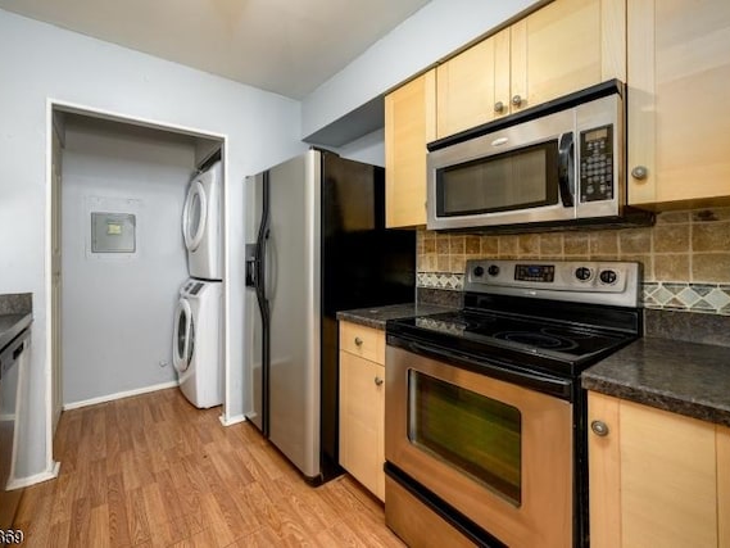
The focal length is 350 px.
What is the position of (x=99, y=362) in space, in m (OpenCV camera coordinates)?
(-2.17, 0.72, 2.83)

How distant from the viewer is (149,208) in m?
3.04

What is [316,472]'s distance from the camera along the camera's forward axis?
70.7 inches

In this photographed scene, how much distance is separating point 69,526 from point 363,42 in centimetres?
280

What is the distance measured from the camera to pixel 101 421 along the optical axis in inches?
98.2

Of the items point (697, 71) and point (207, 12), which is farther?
point (207, 12)

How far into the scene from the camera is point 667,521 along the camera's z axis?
0.77 m

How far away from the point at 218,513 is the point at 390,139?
2032 mm

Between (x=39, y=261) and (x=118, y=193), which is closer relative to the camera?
(x=39, y=261)

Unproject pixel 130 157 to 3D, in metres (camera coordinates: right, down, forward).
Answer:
(-1.99, -0.99, 2.93)

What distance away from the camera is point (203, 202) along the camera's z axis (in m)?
2.73

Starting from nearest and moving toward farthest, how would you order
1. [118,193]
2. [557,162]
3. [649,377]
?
[649,377] < [557,162] < [118,193]

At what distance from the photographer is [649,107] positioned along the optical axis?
40.0 inches

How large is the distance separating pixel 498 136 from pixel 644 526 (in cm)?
123

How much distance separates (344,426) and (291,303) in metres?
0.70

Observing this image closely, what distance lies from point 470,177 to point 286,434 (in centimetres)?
166

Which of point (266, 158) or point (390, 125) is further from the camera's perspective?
point (266, 158)

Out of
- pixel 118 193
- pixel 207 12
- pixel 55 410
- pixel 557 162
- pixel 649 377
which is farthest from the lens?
pixel 118 193

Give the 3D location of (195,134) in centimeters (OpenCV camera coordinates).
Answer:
(-113, -93, 231)

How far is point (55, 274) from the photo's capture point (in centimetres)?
213

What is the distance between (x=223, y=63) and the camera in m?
2.25

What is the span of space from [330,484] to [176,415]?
1466 mm

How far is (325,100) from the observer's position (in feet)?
8.14
